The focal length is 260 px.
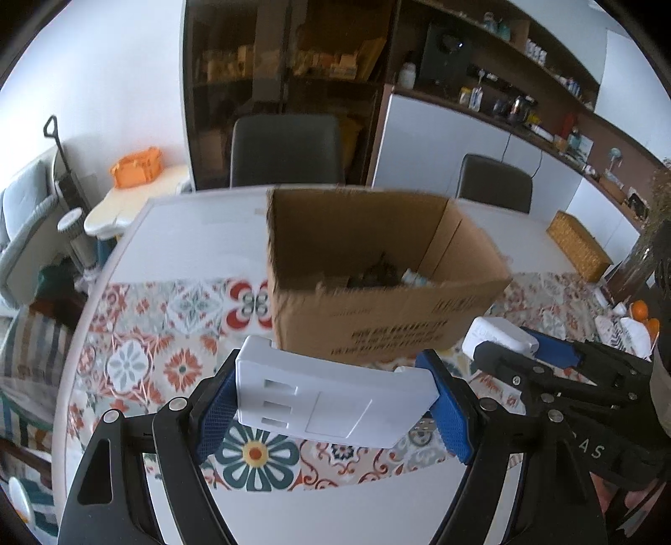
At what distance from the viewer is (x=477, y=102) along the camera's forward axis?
3.151 ft

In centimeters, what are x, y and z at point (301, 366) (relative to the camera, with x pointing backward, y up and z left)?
(-8.8, -2.9, 1.1)

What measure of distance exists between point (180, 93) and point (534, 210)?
6.580 feet

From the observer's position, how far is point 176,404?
6.7cm

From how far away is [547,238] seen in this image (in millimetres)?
633

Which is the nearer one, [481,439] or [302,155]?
[481,439]

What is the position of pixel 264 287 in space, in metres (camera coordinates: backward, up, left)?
(-0.370, -0.004, 0.100)

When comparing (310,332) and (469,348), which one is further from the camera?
(310,332)

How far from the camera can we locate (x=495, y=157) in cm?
97.9

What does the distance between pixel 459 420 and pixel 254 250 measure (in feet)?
1.33

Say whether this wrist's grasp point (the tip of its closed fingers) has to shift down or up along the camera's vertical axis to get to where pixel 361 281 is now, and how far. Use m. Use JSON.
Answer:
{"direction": "up", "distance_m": 0.039}

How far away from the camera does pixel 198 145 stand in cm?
94.4

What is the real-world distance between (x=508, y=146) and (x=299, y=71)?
3.435 ft

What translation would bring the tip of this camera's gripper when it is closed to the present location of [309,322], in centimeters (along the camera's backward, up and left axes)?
(-7.1, 0.5, 1.8)

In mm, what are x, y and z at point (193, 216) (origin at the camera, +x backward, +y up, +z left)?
(-475, 145, 294)

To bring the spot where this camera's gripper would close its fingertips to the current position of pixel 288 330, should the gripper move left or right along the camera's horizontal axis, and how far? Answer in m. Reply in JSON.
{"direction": "left", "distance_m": 0.036}

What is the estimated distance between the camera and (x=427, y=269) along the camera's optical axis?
380 mm

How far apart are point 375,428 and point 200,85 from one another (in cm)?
124.4

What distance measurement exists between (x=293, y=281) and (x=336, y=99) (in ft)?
3.28

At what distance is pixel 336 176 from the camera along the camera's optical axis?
867 millimetres

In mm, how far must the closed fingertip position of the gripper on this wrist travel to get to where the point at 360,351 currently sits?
145

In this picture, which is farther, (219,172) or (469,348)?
(219,172)

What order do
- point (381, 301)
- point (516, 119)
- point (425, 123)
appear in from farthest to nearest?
point (516, 119), point (425, 123), point (381, 301)

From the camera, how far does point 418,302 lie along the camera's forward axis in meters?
0.21

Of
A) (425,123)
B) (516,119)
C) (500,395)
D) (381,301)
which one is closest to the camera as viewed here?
(381,301)

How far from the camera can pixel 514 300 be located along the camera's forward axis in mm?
412

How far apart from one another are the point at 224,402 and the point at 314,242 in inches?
10.50
